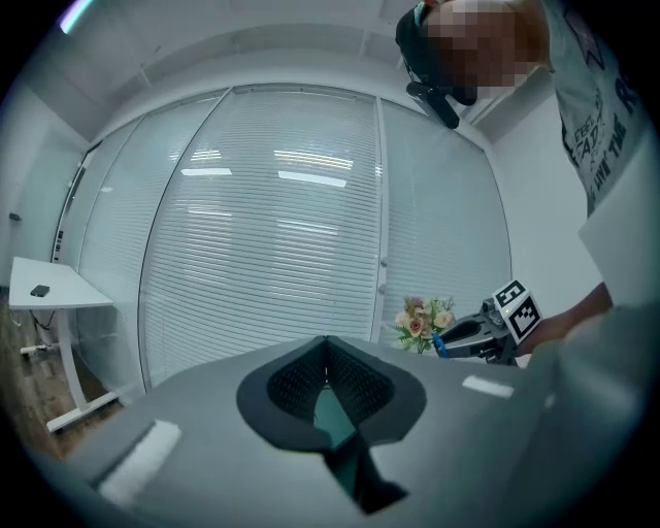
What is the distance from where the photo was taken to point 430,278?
63.3cm

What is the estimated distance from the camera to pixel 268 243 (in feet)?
1.93

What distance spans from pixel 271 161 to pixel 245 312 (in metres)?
0.68

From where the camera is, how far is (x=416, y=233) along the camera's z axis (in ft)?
2.15

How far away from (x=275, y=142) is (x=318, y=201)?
41.6cm

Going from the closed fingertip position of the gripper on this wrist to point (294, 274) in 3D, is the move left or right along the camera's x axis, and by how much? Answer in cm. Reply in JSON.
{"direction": "left", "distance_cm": 13.5}

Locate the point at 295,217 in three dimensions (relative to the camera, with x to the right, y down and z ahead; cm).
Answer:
(-13.2, -18.1, 61.4)

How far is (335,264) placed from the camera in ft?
1.98

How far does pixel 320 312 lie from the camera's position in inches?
22.56

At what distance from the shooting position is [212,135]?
0.63m

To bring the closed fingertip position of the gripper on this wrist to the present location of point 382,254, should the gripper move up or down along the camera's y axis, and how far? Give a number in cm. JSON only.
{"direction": "up", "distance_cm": 8.2}

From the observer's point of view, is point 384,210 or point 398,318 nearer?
point 398,318

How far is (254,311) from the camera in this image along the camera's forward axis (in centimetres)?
54.9

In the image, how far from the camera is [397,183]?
2.255ft

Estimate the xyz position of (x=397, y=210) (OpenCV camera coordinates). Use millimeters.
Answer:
(321, -233, 663)

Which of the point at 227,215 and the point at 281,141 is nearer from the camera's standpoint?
the point at 227,215

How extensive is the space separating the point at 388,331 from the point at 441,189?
2.677 ft

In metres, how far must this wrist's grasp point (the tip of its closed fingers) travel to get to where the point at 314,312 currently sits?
0.49

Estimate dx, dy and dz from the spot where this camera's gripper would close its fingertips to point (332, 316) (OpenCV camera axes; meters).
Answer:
(0.010, 0.157, 0.466)

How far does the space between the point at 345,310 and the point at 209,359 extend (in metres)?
0.62

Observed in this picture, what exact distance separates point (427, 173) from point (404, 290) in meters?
0.67

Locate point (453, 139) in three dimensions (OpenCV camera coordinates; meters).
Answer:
(0.989, -0.962, 0.836)

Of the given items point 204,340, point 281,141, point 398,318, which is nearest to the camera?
point 398,318

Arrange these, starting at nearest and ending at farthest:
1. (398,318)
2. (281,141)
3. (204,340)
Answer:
(398,318) → (204,340) → (281,141)

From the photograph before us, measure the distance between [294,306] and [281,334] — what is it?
0.12m

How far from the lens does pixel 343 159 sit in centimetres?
67.9
